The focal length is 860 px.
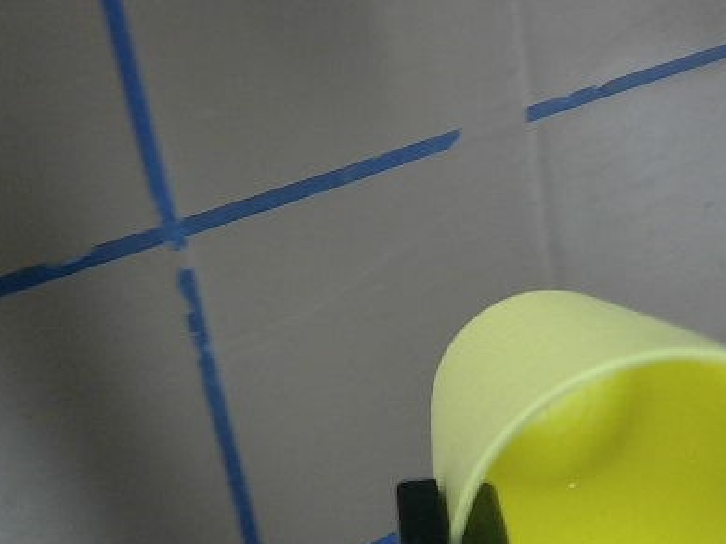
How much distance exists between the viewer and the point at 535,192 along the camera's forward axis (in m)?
0.57

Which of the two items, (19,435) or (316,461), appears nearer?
(19,435)

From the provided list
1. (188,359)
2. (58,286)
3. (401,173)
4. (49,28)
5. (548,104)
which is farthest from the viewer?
(548,104)

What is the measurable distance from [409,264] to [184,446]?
0.17m

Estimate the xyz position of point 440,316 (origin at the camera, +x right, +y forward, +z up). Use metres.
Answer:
(0.050, 0.555, -0.029)

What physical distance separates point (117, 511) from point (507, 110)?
333mm

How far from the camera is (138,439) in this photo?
1.546ft

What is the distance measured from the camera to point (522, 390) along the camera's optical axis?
0.16 metres

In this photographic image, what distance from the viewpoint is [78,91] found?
0.42 meters

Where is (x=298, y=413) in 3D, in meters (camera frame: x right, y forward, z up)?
(-0.038, 0.517, -0.084)

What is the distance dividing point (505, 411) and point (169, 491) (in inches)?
14.63

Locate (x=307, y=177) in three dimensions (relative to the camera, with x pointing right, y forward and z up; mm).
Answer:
(-32, 487, 54)

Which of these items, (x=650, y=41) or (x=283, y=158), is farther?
(x=650, y=41)

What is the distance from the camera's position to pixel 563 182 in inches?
23.01

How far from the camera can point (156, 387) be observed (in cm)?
46.9

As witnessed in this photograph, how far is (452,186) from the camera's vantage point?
0.54m

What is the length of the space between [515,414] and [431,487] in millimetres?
21

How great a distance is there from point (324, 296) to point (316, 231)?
0.04 m

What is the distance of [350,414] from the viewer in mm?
536

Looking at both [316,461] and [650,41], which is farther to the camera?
[650,41]

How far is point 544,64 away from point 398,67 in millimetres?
113

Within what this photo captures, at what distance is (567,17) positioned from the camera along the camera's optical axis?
0.56 meters

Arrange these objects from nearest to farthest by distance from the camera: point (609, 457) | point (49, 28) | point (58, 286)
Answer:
point (609, 457) → point (49, 28) → point (58, 286)
